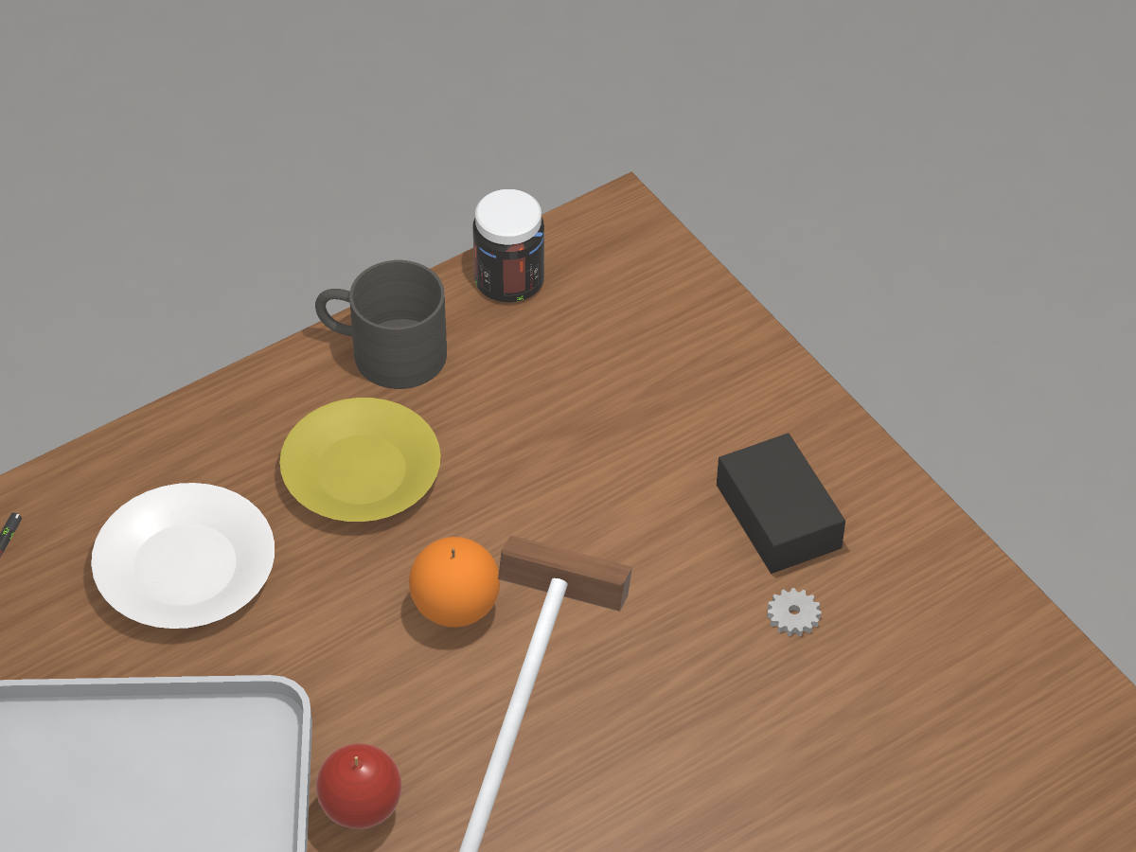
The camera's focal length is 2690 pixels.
<question>What's the distance from my viewpoint to the gear at pixel (x=791, y=620)?
[1] 2.3 m
[2] 1.5 m</question>
<answer>1</answer>
<question>What is the distance between the camera and the plate at pixel (x=183, y=556)?
[1] 1.4 m
[2] 2.4 m</question>
<answer>2</answer>
<question>What's the depth of the jar at pixel (x=508, y=245) in this frame?
[1] 2.5 m
[2] 1.2 m
[3] 0.6 m</question>
<answer>1</answer>
<question>How far from the plate at pixel (x=183, y=556) is the jar at pixel (x=508, y=245)?
[1] 0.6 m
[2] 0.4 m</question>
<answer>2</answer>
<question>For this image, is point (x=446, y=330) less than 4.7 m away from the camera?
[1] Yes
[2] No</question>
<answer>1</answer>
<question>Work out which of point (x=1039, y=351) and point (x=679, y=576) is closer to the camera.
[1] point (x=1039, y=351)
[2] point (x=679, y=576)</question>
<answer>2</answer>
<question>please estimate depth for the box at pixel (x=780, y=503)
[1] 3.3 m
[2] 2.3 m</question>
<answer>2</answer>
